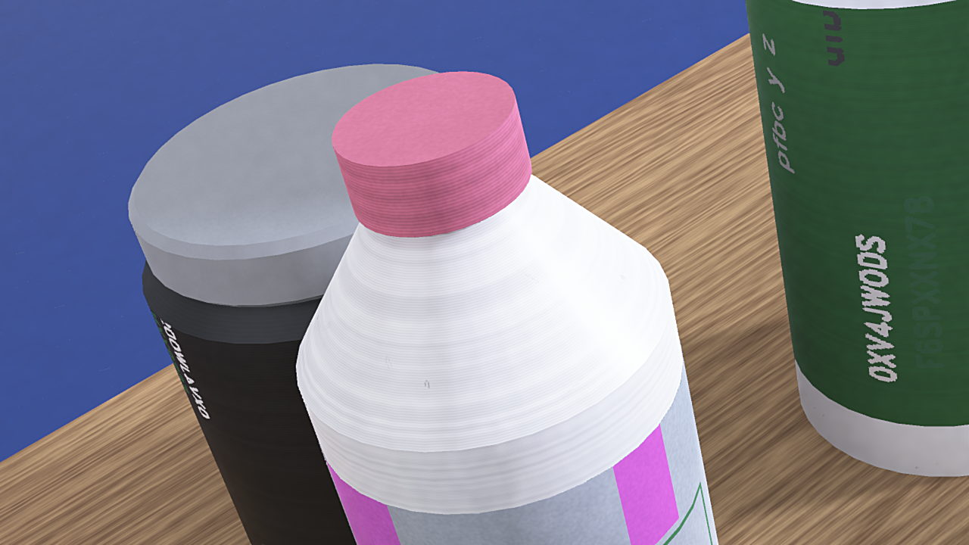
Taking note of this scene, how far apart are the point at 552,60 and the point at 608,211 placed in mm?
2438

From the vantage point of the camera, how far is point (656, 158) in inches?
18.71

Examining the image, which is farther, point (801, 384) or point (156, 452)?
point (156, 452)

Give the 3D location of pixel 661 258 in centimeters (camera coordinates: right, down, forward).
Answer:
(5.2, -0.4, 42.7)

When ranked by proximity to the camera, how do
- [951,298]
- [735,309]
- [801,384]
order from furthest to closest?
[735,309]
[801,384]
[951,298]

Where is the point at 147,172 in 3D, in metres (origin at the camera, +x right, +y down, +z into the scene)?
(-0.073, -0.022, 0.319)

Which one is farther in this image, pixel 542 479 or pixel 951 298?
pixel 951 298

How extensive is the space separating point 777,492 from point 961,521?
41 millimetres

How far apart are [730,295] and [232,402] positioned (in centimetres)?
15.8

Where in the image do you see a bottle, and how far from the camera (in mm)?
(493, 344), 228 mm

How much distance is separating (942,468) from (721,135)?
176 mm

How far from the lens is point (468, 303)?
22.8cm

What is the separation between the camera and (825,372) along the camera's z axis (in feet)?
1.093

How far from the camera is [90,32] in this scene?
11.707ft

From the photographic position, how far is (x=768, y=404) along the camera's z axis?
0.363m

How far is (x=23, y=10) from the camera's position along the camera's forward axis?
381.7 cm

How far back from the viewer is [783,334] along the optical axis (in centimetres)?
38.5

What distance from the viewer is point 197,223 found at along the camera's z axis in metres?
0.294
